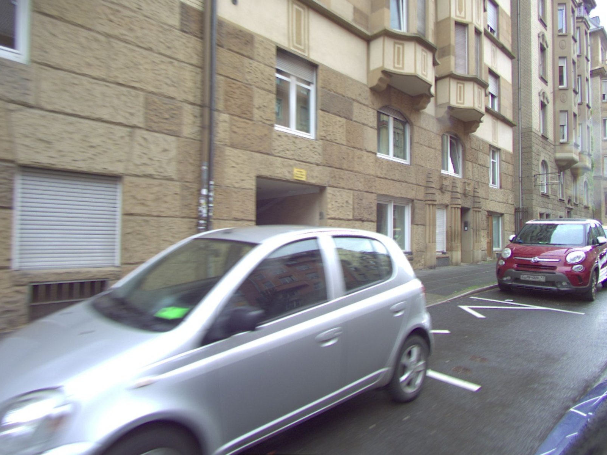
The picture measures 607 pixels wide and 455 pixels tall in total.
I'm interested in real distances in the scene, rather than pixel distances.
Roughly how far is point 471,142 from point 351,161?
7602 millimetres

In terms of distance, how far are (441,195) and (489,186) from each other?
170 inches

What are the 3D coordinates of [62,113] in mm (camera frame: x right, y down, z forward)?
(-3494, -1581, 5224)

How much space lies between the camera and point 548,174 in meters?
22.9

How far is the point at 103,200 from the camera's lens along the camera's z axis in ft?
18.8

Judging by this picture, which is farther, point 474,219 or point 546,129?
point 546,129

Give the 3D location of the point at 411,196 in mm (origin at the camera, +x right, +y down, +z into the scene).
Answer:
(3320, -931, 11919)

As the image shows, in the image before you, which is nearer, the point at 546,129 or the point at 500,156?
the point at 500,156

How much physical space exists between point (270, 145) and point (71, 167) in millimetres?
3889

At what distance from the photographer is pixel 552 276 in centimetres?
782

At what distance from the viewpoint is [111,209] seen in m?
5.81

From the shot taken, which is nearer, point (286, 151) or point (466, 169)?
point (286, 151)

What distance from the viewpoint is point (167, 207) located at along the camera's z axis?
6331 mm

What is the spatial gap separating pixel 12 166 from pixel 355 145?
752 cm

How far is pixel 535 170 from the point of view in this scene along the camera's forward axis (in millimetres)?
20776

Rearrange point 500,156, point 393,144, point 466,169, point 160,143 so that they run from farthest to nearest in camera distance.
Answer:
point 500,156 > point 466,169 > point 393,144 > point 160,143

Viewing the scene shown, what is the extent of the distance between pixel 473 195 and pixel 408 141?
182 inches

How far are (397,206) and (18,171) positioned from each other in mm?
10422

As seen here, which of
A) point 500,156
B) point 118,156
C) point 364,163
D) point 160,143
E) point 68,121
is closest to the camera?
point 68,121

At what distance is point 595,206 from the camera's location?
31.3 m

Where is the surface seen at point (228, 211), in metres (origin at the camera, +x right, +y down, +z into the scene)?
(-1.45, -0.31, 7.19)

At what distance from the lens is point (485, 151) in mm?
16163

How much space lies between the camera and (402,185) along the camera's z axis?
11.6 metres
